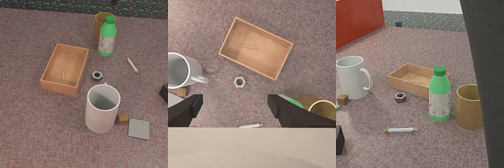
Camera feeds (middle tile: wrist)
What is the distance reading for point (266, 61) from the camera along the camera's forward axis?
424 mm

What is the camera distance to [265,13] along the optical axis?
41.5 cm

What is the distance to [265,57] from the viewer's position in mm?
422

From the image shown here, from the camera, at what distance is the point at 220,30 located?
403 millimetres

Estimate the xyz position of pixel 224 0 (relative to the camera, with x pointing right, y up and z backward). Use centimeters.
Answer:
(-8.5, 25.8, -39.7)

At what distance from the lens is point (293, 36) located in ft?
1.412

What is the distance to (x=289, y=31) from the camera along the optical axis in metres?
0.428

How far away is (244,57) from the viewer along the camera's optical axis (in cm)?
41.5

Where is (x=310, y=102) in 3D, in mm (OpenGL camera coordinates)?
(146, -45, -375)

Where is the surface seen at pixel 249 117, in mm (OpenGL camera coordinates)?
(-9, -104, -435)

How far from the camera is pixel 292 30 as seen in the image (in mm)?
428

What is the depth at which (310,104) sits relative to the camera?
36.5cm
